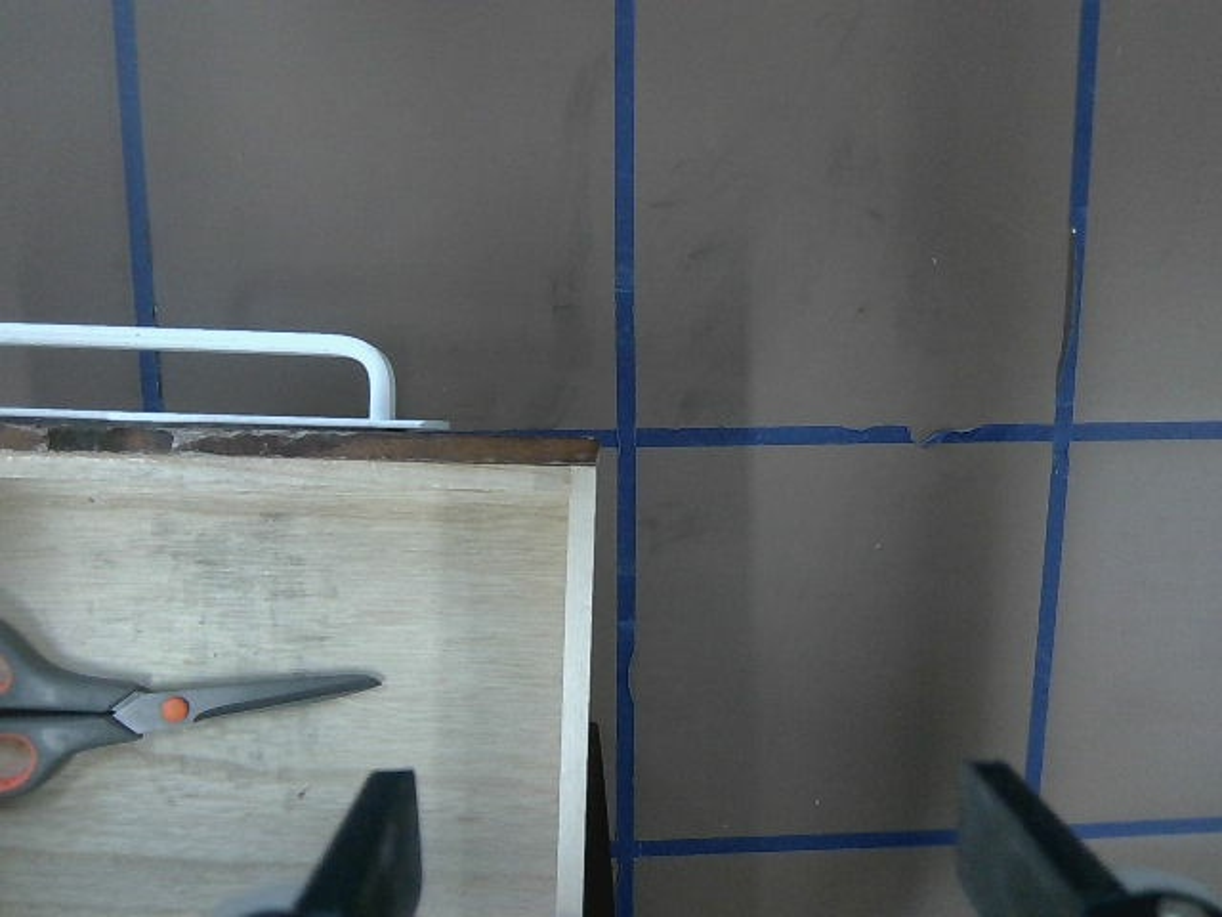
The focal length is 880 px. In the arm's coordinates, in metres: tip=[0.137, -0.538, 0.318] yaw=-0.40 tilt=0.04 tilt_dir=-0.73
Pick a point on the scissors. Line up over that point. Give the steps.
Scissors: pixel (58, 711)
Going straight down, the gripper lands at: (616, 504)
Error right in the picture: about -0.224 m
Error up in the picture: about -0.056 m
Picture right, in the arm's axes = (cos(yaw), sin(yaw)) = (cos(-0.40), sin(-0.40)) = (0.921, -0.389)
Picture up, in the arm's axes = (-sin(yaw), cos(yaw)) = (0.389, 0.921)
Move = error right * picture right + error up * picture up = -0.224 * (0.921, -0.389) + (-0.056) * (0.389, 0.921) = (-0.228, 0.036) m
New position = tip + move = (0.137, -0.538) + (-0.228, 0.036) = (-0.091, -0.502) m
Length of the move = sqrt((-0.228)^2 + 0.036^2) = 0.231 m
Lined up to begin with (within 0.02 m)? 0.231 >= 0.02, so no
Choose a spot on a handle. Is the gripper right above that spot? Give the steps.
Handle: pixel (14, 333)
Going straight down, the gripper lands at: (616, 504)
Error right in the picture: about -0.219 m
Error up in the picture: about 0.091 m
Picture right, in the arm's axes = (cos(yaw), sin(yaw)) = (cos(-0.40), sin(-0.40)) = (0.921, -0.389)
Picture up, in the arm's axes = (-sin(yaw), cos(yaw)) = (0.389, 0.921)
Move = error right * picture right + error up * picture up = -0.219 * (0.921, -0.389) + 0.091 * (0.389, 0.921) = (-0.166, 0.169) m
New position = tip + move = (0.137, -0.538) + (-0.166, 0.169) = (-0.029, -0.369) m
Length of the move = sqrt((-0.166)^2 + 0.169^2) = 0.237 m
Lined up (within 0.02 m)? 0.237 >= 0.02, so no
